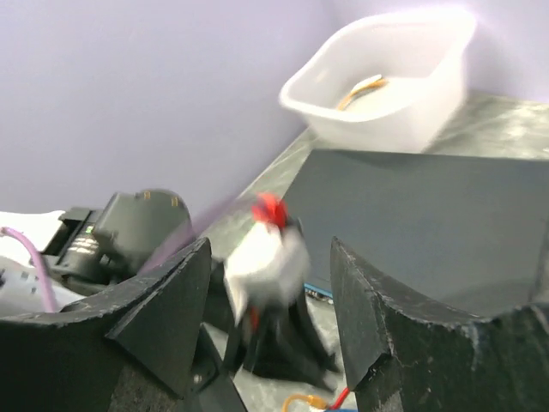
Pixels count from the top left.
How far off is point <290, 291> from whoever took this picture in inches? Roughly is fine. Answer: 9
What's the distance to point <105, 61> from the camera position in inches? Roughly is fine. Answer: 25
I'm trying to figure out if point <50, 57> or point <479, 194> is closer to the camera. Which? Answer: point <479, 194>
